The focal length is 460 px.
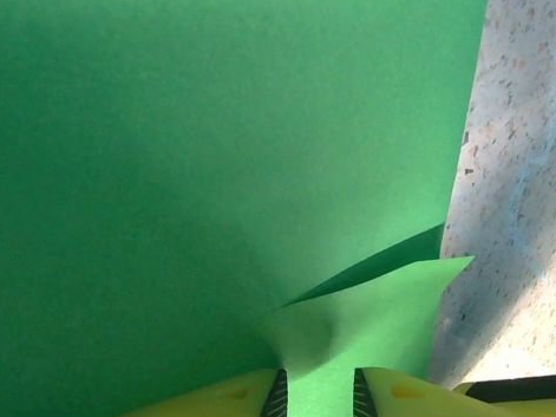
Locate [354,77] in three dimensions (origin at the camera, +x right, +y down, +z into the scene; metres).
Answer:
(0.013, -0.022, 0.077)

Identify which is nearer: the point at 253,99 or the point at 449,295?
the point at 253,99

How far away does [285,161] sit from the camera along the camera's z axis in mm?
73

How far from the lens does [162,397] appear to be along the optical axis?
74mm

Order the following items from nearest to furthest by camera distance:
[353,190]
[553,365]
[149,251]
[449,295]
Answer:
[149,251]
[353,190]
[449,295]
[553,365]

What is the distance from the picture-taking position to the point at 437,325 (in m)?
0.134

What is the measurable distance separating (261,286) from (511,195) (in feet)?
0.313

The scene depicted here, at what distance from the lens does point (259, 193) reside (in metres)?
0.072

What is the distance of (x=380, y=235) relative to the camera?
0.314 ft

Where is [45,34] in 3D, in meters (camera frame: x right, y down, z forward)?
(-0.023, -0.017, 0.048)

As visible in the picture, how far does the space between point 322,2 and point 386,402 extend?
0.204ft

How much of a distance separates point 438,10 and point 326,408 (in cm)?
8.9

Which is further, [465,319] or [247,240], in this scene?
[465,319]

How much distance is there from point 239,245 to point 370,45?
0.131ft

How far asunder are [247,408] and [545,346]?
219 millimetres

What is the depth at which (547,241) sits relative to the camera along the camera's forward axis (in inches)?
6.76

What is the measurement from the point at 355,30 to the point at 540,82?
3.04 inches

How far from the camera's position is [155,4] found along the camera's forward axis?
0.054m

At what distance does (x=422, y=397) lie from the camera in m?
0.072

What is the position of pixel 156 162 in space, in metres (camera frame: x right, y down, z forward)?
(-0.015, -0.006, 0.060)

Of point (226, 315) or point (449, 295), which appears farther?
point (449, 295)

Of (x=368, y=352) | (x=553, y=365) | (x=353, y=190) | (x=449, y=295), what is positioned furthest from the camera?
(x=553, y=365)

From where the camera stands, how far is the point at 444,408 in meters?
0.069
